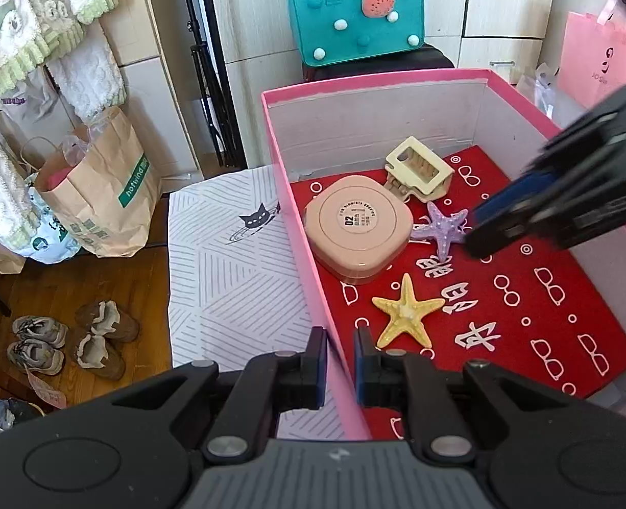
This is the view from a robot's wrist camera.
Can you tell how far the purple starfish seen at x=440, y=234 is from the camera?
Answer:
Around 29.0 cm.
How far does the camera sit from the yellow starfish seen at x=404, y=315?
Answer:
Around 24.2 cm.
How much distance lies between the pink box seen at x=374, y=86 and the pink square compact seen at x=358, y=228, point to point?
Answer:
Around 11.8 cm.
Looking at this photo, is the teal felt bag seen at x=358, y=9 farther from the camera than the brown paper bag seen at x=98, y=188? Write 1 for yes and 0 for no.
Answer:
0
